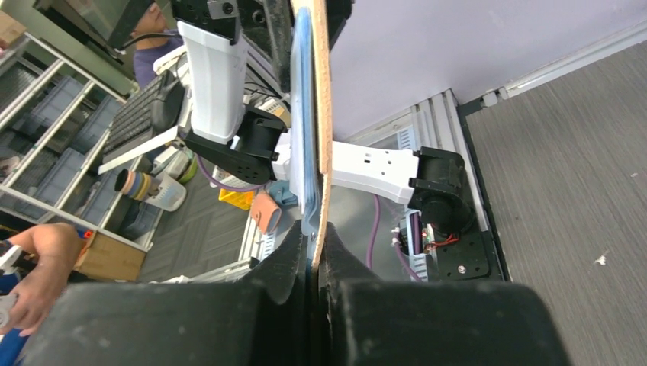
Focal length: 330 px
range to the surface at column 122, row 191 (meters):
3.14
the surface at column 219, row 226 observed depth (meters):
2.69
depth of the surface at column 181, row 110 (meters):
0.55
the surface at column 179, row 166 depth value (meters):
3.63
